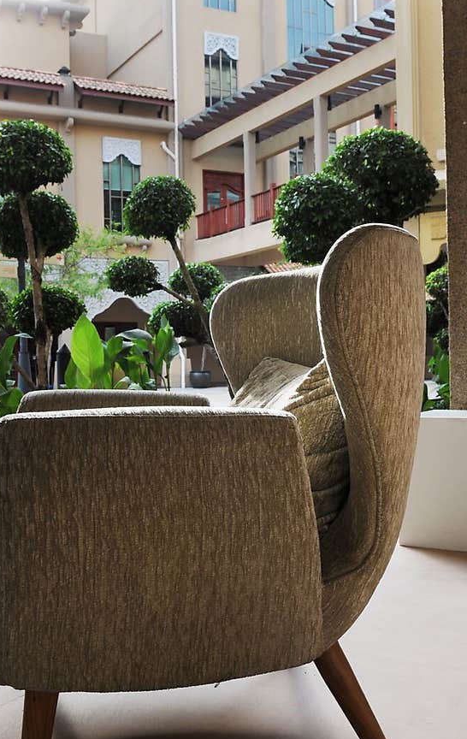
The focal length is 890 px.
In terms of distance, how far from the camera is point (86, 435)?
44.0 inches

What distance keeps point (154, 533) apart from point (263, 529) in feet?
0.47

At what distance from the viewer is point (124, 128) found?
17.4 meters

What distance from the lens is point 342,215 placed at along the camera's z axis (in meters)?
4.27

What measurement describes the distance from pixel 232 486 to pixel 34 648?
331 mm

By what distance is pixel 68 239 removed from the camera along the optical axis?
567 cm

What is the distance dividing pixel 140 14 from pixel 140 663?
18.9m

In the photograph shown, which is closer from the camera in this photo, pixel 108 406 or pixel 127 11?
pixel 108 406

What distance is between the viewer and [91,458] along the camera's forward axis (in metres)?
1.12

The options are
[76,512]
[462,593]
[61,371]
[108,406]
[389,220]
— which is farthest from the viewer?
[61,371]

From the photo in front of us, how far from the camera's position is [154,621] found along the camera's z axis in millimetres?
1147

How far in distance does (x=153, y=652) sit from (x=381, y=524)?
0.39 m

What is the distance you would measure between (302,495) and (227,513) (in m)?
0.11

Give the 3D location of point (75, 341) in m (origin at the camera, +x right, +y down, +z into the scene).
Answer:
(-0.79, -0.14, 4.43)

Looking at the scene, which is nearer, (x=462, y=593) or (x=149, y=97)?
(x=462, y=593)

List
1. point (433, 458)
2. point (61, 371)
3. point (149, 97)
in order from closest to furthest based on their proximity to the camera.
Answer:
point (433, 458)
point (61, 371)
point (149, 97)

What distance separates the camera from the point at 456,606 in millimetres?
2186

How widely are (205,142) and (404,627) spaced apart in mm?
16399

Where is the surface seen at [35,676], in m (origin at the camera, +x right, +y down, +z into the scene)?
(-0.26, 0.40, 1.14)

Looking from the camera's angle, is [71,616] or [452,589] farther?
[452,589]

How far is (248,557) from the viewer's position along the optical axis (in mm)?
1162

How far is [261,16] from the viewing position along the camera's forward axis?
1825 cm

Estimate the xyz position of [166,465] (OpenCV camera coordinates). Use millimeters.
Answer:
(-85, 122, 1127)
